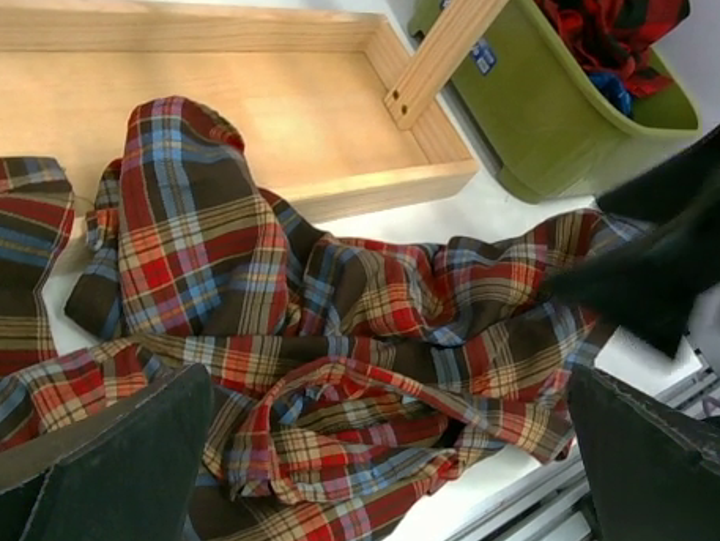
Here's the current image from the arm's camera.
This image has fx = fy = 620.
How long would a straight line from pixel [215, 210] to pixel [451, 215] be? Answer in cm. Tell me briefly.
The straight-line distance between pixel [215, 210] and pixel [451, 215] is 33.0 centimeters.

How long would a straight line from pixel [350, 297] to pixel [682, 379] be? Answer in cm. Tell me briefly.
The straight-line distance between pixel [350, 297] and pixel [682, 379] is 49.1 centimeters.

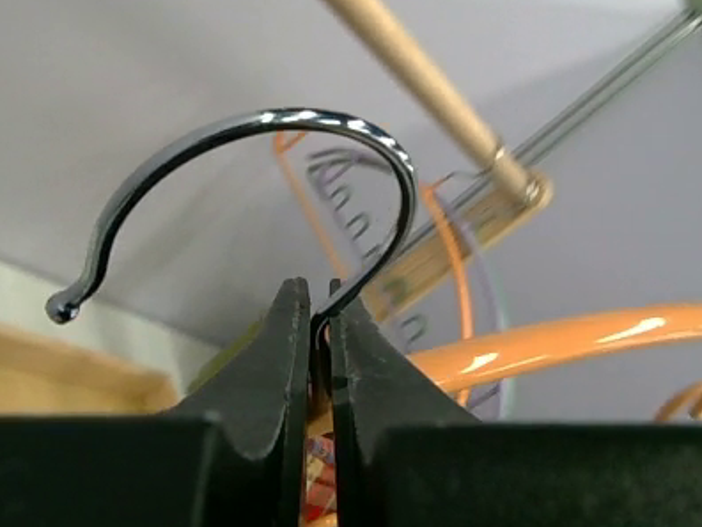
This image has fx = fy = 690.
How long would a straight line from pixel [96, 32] to pixel [156, 233] be? Answer in cm. Tell me briefly.
The straight-line distance between pixel [96, 32] and pixel [156, 233] is 31.5 centimeters.

How long would a straight line from pixel [123, 478] to pixel [440, 18] be? Answer in cm. Tell me briefly.
The straight-line distance between pixel [123, 478] and pixel [440, 18] is 90.6 centimeters.

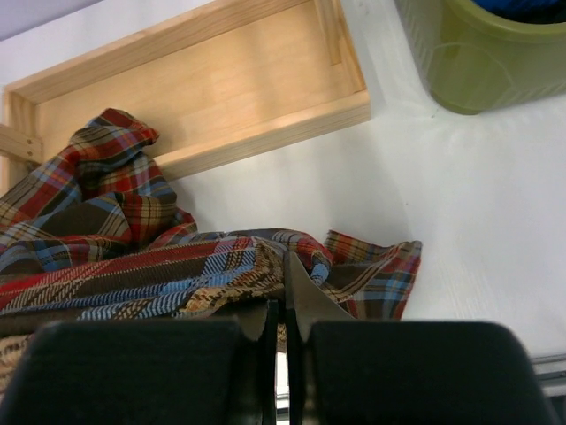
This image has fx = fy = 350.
How long would a straight line from pixel [325, 24] to pixel [189, 181] be? Answer in cm. Tell me briefly.
The straight-line distance between pixel [325, 24] and pixel [189, 181] is 27.9 centimeters.

How long would a straight line from pixel [499, 266] to pixel [174, 207] be? Answer in cm. Tell me briefly.
The straight-line distance between pixel [499, 266] and pixel [174, 207] is 39.6 centimeters.

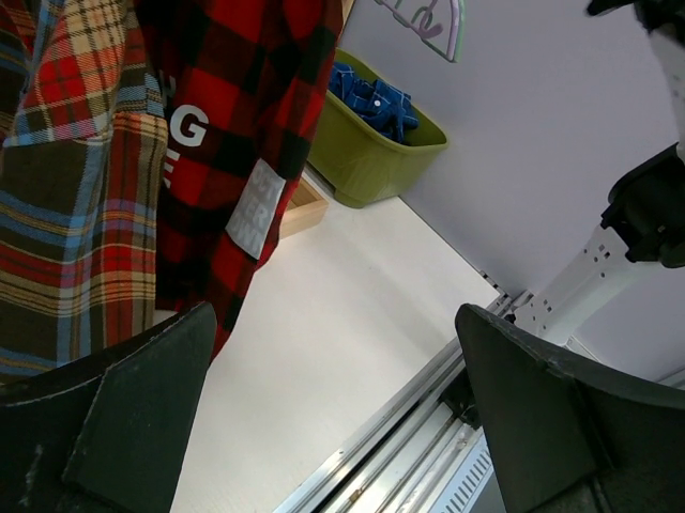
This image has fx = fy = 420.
How long would a straight line from pixel [170, 322] to pixel [469, 16] be? Answer in cm. Tell me briefly.
The straight-line distance between pixel [170, 322] and pixel [469, 16] is 90.8 centimeters.

How long would a straight line from pixel [224, 400] to pixel [507, 370] be? Answer in cm. Tell me briefly.
The straight-line distance between pixel [224, 400] and pixel [507, 370] is 44.9 centimeters.

